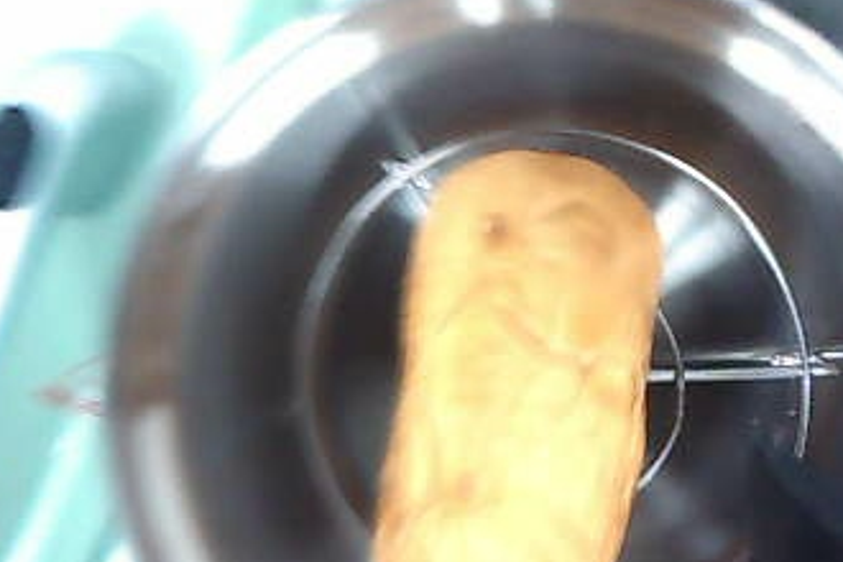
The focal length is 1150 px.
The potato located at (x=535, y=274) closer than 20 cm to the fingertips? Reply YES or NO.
YES

